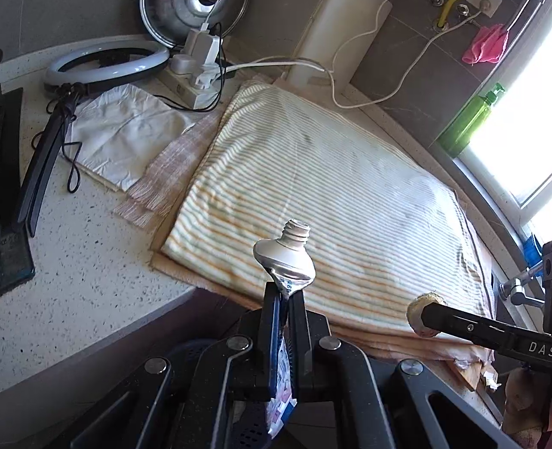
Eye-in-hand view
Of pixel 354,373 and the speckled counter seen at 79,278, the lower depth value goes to pixel 354,373.
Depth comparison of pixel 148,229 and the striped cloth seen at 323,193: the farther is the striped cloth seen at 323,193.
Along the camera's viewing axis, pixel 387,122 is 28.8 inches out.
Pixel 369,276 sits 12.5 inches from the camera.
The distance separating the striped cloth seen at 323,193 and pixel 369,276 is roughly 5.5 inches.
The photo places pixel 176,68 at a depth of 15.6 inches.
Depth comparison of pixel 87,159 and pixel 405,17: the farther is pixel 405,17.
